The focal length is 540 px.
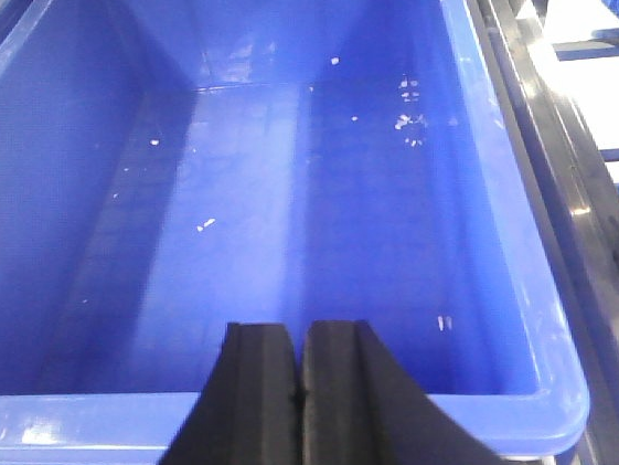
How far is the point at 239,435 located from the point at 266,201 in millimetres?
443

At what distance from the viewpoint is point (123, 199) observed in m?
0.538

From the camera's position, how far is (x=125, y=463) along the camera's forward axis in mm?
220

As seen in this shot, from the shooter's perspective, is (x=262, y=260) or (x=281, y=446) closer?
(x=281, y=446)

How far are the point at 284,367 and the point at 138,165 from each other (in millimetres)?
511

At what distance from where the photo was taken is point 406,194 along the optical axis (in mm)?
506

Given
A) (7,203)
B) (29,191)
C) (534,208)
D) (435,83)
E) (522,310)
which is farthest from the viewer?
(534,208)

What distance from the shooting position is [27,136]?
422mm

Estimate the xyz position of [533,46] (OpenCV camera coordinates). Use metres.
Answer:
(0.247, -0.206, 0.608)

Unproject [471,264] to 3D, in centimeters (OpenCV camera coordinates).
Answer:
(9.6, 1.9, 32.9)

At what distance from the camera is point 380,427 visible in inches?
3.17

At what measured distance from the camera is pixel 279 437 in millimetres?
81

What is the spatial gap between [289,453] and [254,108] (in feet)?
1.843

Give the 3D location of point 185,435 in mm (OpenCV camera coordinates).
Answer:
(-18, 30, 81)

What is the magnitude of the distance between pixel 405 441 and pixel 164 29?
0.601 metres

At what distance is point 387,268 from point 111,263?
0.801 ft

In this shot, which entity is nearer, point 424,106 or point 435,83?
point 435,83

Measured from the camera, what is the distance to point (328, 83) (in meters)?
0.627

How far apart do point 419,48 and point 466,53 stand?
0.640 feet

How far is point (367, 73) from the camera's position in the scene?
0.624 meters

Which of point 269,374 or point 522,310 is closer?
point 269,374

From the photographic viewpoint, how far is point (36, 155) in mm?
434

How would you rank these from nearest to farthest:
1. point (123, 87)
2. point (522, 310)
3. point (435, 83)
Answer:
point (522, 310) → point (435, 83) → point (123, 87)
